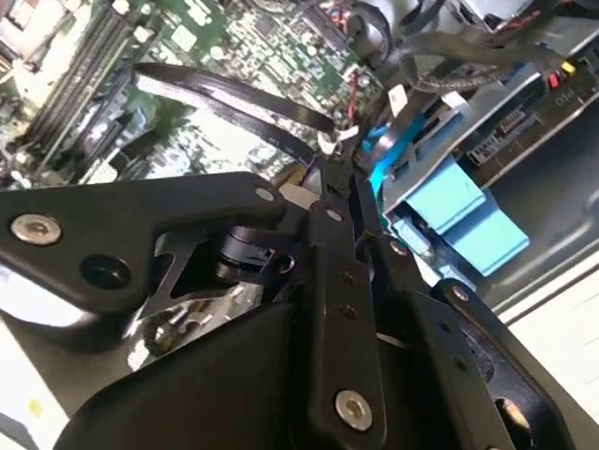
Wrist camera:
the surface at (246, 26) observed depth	11.9 inches
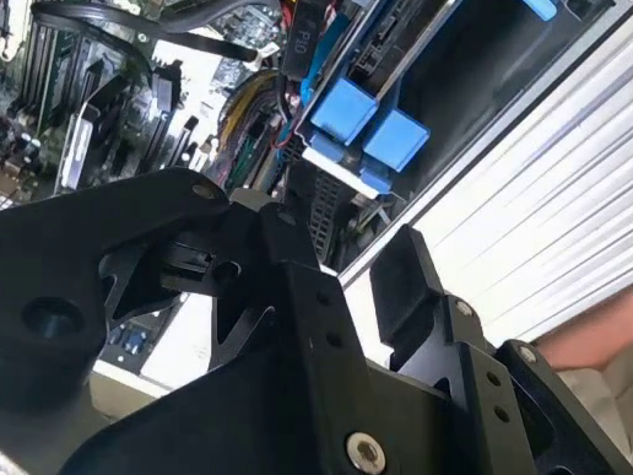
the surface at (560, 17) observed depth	7.2 inches
